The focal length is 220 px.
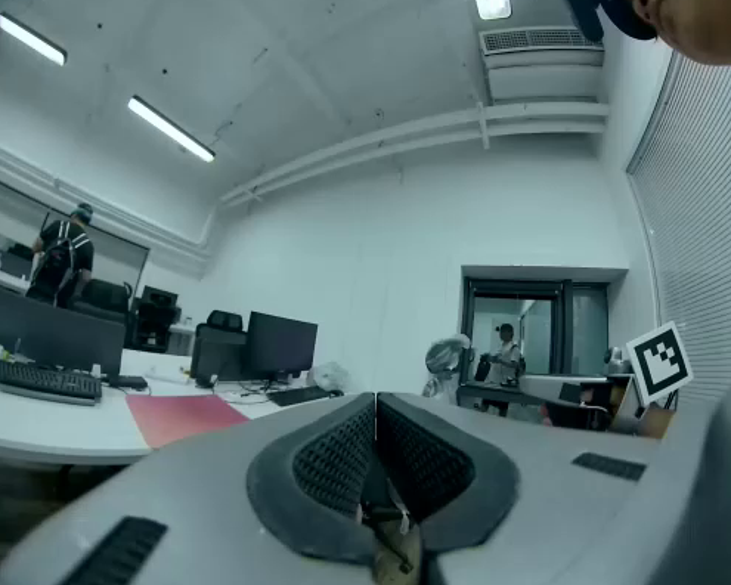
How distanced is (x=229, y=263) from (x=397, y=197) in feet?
8.999

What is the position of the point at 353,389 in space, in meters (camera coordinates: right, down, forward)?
(-0.096, 0.767, 1.688)

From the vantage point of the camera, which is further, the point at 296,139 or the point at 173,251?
the point at 173,251

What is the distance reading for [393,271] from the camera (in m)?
1.789

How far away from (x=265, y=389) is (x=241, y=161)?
9.997 ft

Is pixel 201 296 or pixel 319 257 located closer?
pixel 319 257

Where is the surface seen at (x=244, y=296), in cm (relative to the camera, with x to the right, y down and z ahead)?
(-158.8, 5.5, 273.3)

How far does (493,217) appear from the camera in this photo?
4.900 feet

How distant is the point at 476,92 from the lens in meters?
1.300

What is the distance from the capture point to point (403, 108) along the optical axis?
185.3 cm

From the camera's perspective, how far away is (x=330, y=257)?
216.5 centimetres

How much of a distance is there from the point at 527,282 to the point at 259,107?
3.270 metres

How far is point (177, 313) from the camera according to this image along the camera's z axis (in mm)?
3108

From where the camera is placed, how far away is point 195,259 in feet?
11.083

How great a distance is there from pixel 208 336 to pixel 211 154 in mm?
2042

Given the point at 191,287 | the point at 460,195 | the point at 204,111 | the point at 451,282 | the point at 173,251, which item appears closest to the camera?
the point at 451,282

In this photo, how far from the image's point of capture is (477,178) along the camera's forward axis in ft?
5.341

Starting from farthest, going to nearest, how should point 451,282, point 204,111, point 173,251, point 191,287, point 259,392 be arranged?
point 191,287 → point 173,251 → point 204,111 → point 451,282 → point 259,392

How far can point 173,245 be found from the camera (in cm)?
299.8

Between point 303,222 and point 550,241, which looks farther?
point 303,222

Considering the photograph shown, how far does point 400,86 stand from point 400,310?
210.1 cm

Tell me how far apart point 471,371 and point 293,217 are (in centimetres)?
257.0

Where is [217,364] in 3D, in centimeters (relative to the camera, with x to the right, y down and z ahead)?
(-84.7, 41.5, 112.6)
